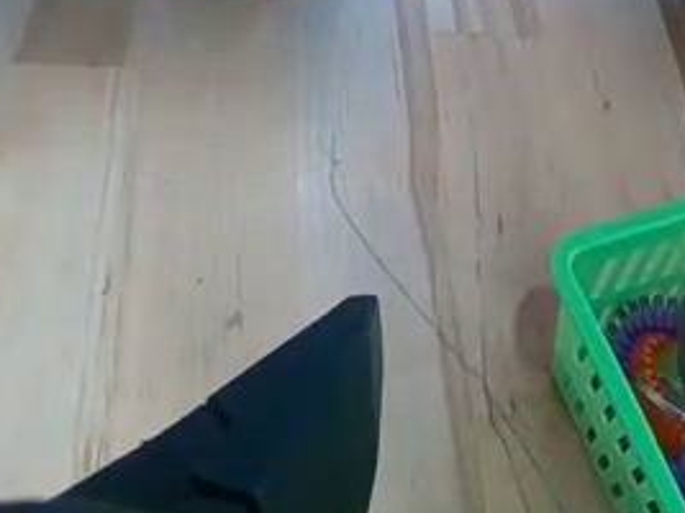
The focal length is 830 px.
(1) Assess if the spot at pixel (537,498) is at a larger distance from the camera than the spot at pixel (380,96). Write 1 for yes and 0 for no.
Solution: 0
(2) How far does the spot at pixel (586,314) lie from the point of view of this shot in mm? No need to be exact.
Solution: 174
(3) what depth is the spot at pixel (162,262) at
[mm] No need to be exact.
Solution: 230
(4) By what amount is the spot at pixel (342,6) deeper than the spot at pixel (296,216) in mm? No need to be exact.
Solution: 36
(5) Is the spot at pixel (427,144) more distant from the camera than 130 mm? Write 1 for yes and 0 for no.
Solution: 1
